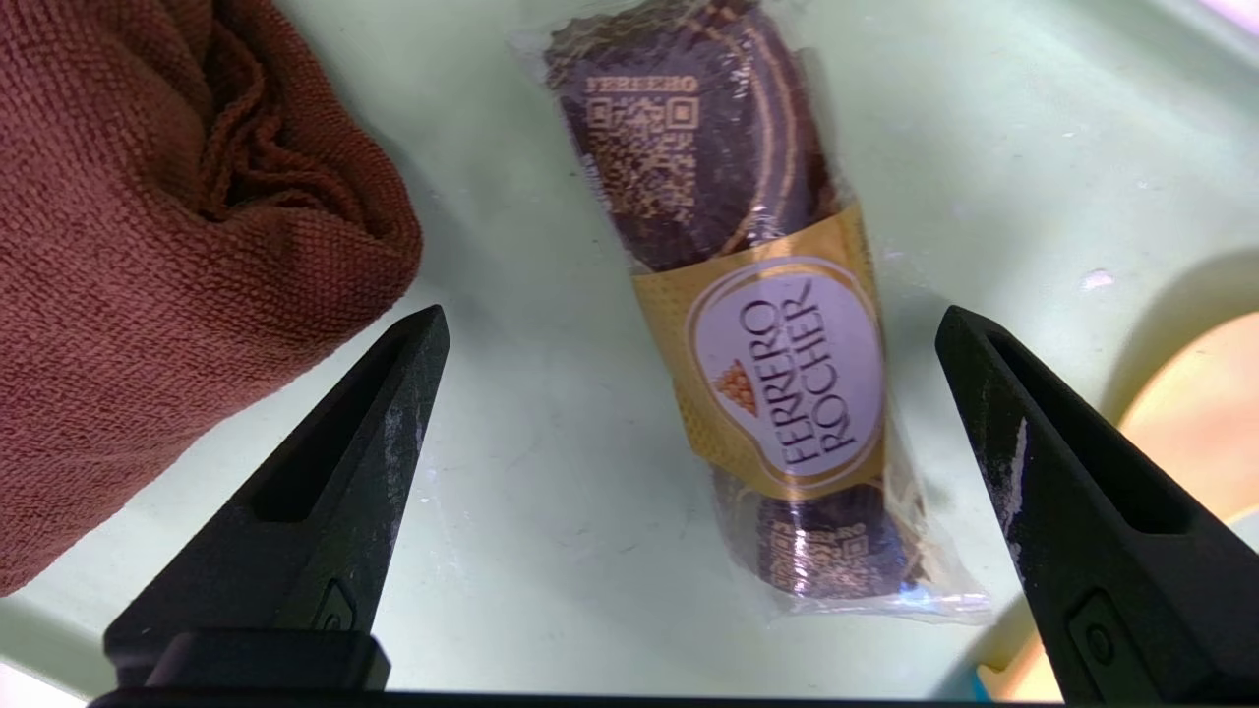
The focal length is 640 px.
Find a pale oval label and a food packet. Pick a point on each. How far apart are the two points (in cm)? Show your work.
Pale oval label: pixel (780, 321), depth ≈ 9.5 cm
Food packet: pixel (671, 77), depth ≈ 9.0 cm
Offset across the image ≈ 3.8 cm
Depth offset = 9.5 − 9.0 = 0.5 cm
Distance = √(offset across the image² + depth offset²) = √(3.8² + 0.5²) = 3.8 cm
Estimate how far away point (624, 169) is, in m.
0.096
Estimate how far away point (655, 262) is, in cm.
10.0
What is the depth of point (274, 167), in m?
0.109
